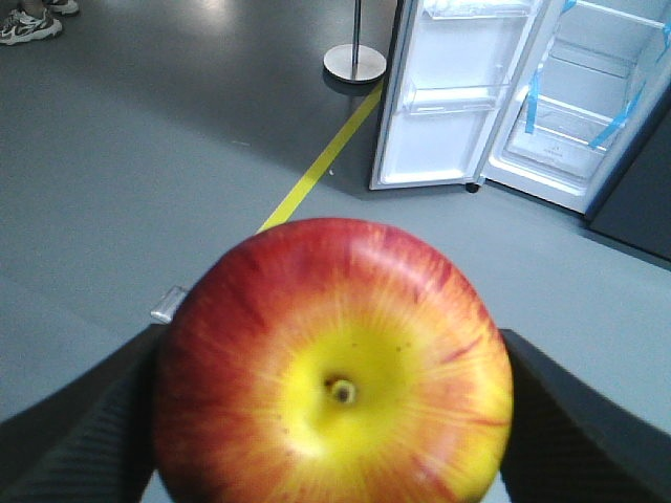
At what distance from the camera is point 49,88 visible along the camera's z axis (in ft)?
6.787

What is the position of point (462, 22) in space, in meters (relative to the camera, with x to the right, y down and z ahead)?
(0.320, -0.531, 1.290)

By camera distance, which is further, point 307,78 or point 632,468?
point 307,78

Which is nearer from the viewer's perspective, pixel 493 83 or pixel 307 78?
pixel 493 83

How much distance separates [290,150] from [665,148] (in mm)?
1168

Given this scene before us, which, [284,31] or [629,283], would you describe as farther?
[284,31]

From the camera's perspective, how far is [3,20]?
231.7 cm

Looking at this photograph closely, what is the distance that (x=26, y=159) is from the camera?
1.803 m

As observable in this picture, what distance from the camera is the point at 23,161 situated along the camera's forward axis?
70.66 inches

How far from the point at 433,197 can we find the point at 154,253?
3.061 feet

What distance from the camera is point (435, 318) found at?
0.323 feet

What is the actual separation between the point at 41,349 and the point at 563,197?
5.386 feet

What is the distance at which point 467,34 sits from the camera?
1316 millimetres

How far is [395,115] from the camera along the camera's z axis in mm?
1469

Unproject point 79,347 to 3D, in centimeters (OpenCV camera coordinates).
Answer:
(-66.6, 29.2, 136.4)

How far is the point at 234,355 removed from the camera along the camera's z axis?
0.304 ft

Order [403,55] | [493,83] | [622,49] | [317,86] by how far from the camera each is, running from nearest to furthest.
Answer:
[403,55] → [493,83] → [622,49] → [317,86]

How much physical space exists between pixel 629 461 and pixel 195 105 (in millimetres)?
2137

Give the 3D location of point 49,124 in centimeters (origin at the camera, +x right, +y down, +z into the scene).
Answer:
(-105.0, -41.5, 192.8)

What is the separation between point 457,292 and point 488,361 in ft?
0.046

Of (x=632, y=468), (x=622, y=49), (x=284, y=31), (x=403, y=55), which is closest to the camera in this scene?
(x=632, y=468)

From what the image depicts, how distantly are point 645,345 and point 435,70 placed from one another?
3.172ft

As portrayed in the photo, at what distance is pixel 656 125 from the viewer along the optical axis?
138.9 cm
